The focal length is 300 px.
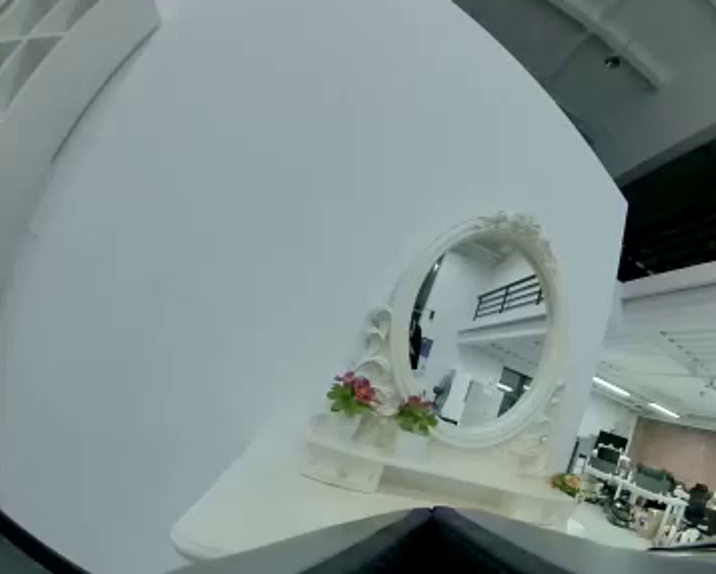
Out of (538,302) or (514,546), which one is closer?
(514,546)

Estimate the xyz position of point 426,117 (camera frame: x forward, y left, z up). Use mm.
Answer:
(901, -185, 531)

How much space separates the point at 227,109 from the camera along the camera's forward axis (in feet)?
2.863

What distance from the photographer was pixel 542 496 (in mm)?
537

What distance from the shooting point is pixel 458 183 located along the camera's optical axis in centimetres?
86.2

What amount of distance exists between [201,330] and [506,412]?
0.841 metres

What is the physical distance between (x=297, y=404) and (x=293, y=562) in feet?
2.308

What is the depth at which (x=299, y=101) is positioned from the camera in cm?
88.7

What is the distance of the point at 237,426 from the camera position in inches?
27.41

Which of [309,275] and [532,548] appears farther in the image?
[309,275]

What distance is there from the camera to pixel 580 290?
825 millimetres

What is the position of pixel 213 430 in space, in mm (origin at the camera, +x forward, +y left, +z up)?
(691, 374, -333)

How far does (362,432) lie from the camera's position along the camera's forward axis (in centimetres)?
67.7

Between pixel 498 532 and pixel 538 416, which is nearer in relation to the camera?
pixel 498 532

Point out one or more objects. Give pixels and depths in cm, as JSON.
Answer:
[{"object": "table", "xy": [297, 500], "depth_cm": 46.1}]

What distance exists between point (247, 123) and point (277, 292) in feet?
1.647

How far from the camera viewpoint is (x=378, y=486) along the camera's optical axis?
1.928 ft

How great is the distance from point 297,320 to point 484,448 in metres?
0.589
